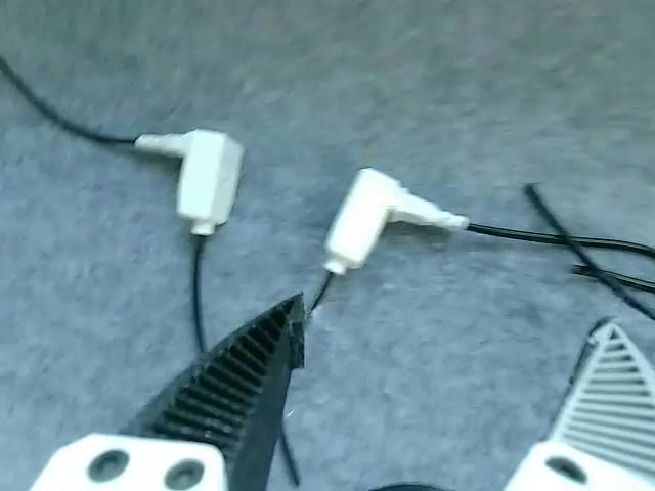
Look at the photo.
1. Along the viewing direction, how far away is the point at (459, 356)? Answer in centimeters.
25 cm
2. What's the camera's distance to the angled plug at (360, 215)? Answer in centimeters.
23 cm
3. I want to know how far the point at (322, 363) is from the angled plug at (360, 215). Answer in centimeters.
9 cm
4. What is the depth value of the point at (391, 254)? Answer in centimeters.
26 cm
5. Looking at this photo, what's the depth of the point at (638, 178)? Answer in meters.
0.25 m
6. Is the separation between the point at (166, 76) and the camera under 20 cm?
no
